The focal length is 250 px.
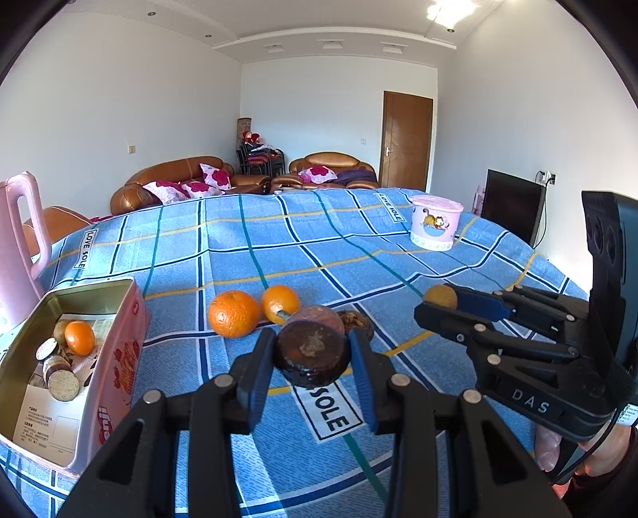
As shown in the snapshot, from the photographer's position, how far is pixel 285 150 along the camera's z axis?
3.953 m

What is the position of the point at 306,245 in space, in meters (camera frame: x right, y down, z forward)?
(-0.008, -0.043, 0.378)

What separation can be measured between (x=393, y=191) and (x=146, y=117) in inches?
115.91

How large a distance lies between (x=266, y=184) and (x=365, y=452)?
358.7cm

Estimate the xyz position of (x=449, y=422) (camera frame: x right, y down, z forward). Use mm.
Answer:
(46, 50, 61)

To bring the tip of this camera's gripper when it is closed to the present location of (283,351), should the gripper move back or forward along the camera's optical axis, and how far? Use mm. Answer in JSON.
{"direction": "back", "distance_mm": 28}

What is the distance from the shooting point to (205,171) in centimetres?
269.4

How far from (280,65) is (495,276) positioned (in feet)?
15.845

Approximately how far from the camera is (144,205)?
6.009ft

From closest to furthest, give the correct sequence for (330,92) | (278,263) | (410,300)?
(410,300) → (278,263) → (330,92)

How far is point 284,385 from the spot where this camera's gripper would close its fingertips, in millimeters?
61

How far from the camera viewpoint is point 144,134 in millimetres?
1954

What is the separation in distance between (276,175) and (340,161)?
107.1 centimetres

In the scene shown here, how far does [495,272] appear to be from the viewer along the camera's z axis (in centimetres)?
31.7

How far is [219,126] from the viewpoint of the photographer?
3.274 m

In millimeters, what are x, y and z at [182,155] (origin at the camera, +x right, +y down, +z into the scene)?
(-1742, -1567, 2670)

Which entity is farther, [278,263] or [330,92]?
[330,92]

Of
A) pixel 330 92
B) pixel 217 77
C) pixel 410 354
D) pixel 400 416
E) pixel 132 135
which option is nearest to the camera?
pixel 400 416

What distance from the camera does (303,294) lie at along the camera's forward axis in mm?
270

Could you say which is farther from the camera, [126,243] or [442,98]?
[442,98]

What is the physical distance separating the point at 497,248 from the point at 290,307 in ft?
1.270

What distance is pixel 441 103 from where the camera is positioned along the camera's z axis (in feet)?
9.745

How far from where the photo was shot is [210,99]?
285.1 centimetres

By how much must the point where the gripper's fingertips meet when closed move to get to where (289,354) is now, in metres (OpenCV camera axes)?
(-0.010, 0.001, -0.029)

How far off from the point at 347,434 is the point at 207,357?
0.126m

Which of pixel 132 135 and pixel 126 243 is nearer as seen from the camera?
pixel 126 243

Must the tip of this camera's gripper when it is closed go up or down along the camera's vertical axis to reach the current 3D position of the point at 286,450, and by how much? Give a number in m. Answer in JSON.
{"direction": "down", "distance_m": 0.072}
